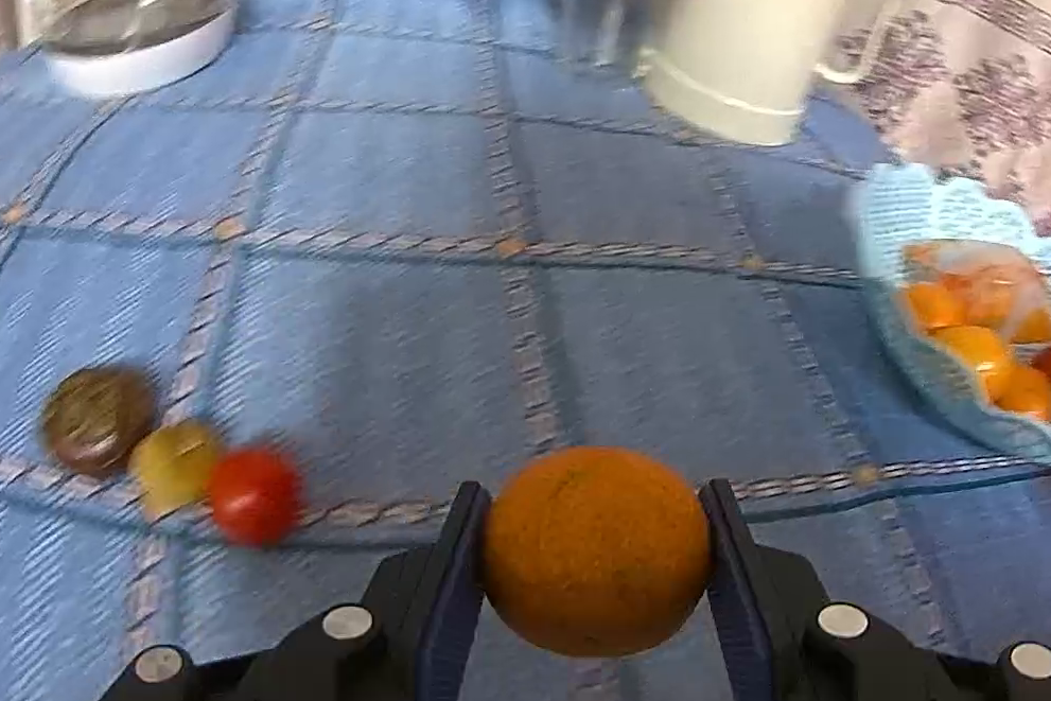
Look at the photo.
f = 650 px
(1) How wide does the orange near column 592, row 538 measure (inches)?
Solution: Approximately 1.4 inches
(2) The red tomato near column 257, row 485 or the orange near column 592, row 538: which one is farther away from the camera?
Solution: The red tomato
